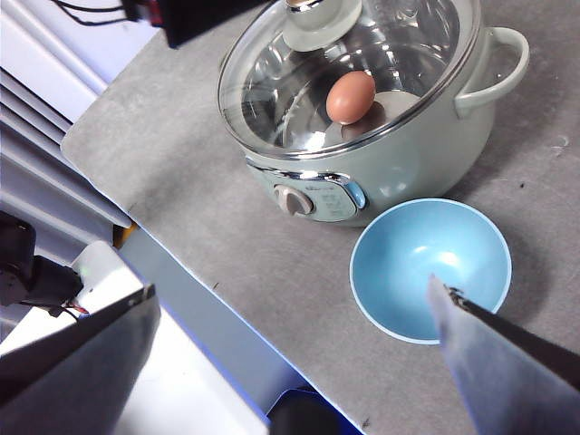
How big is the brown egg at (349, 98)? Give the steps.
Physical size ≈ 5.5 cm
Edge pixels: (334, 122), (366, 73)
Size in the image = √((366 − 334)² + (122 − 73)²) = 59 px
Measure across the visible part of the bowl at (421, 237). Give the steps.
Physical size ≈ 12.1 cm
Edge pixels: (358, 305), (498, 230)
Size in the image = √((498 − 358)² + (305 − 230)²) = 159 px
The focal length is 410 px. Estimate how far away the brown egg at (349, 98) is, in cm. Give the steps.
Depth = focal length × physical size ÷ size in the image = 410 × 5.5 ÷ 59 = 38.2 cm
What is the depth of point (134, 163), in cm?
65.0
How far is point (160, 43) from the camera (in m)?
0.819
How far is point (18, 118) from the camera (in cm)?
130.9
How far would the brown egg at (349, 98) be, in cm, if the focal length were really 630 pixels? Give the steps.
Depth = focal length × physical size ÷ size in the image = 630 × 5.5 ÷ 59 = 58.7 cm
